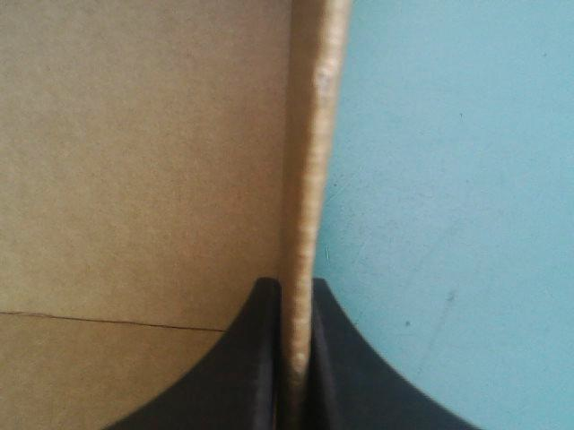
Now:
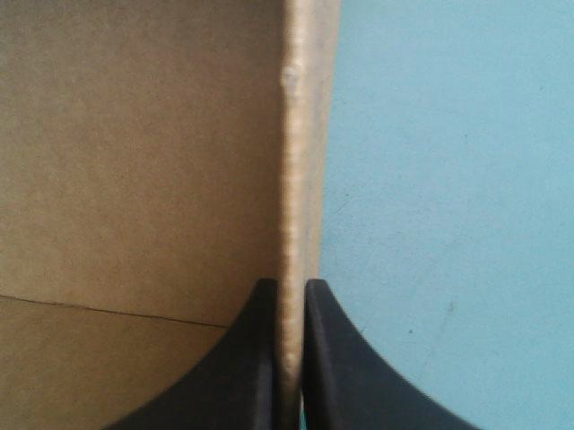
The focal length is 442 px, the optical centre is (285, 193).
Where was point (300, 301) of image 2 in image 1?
moved
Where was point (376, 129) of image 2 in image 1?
[364, 116]
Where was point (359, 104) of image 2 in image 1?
[346, 92]
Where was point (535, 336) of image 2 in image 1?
[546, 324]
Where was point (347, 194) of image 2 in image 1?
[336, 185]
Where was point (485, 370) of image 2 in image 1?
[490, 362]
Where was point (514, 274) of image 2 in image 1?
[519, 259]
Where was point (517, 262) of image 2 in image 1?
[522, 246]
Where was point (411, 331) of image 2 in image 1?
[407, 323]
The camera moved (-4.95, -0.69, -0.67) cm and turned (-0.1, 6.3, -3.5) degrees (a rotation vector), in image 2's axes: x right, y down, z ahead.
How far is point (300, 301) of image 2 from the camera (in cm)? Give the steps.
Match in image 1: it moved, so can't triangulate
Depth ≈ 9.8 cm
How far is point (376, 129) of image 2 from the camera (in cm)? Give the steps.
Match in image 1: (364, 116)
Lens distortion: small
Corrected for the turn = (364, 116) rotated by (0.1, -6.3, 3.5) degrees = (319, 120)
Shift in x = 319 − 376 = -57 px
Pixels from centre = 319 − 285 = 34 px
Depth = (focal length × move right − pixels from centre × move ahead) / shift = (442 × (-4.95) − 34 × (-0.67)) / (-57) = (-2187.9 − (-22.78)) / (-57) = -2165.12 / (-57) = 38.0 cm
